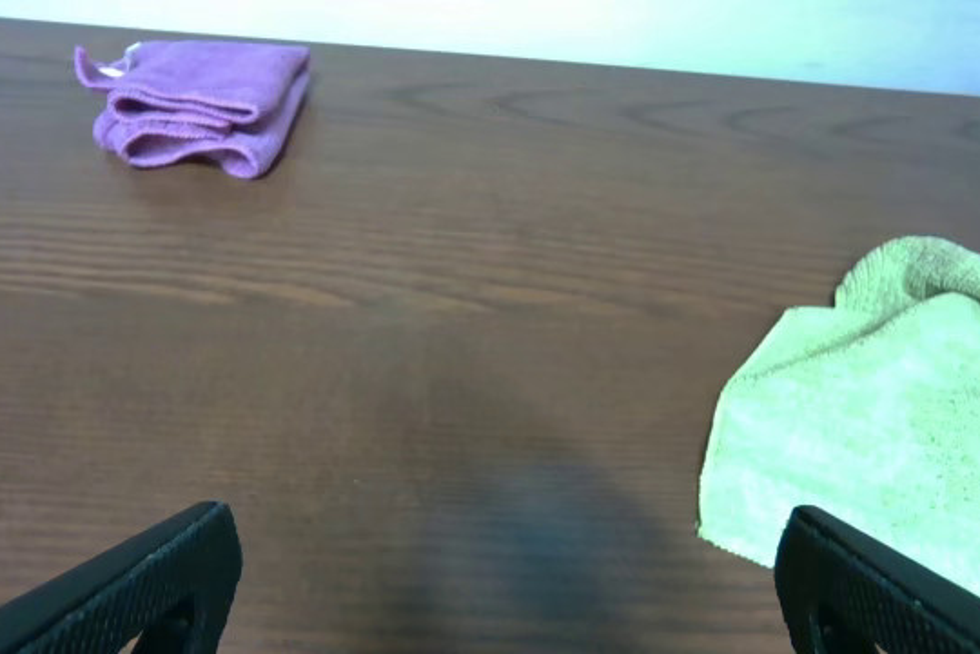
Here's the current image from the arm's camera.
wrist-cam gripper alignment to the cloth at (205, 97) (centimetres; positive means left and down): (+18.6, -4.1)
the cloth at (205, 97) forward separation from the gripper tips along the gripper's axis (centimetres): 32.1
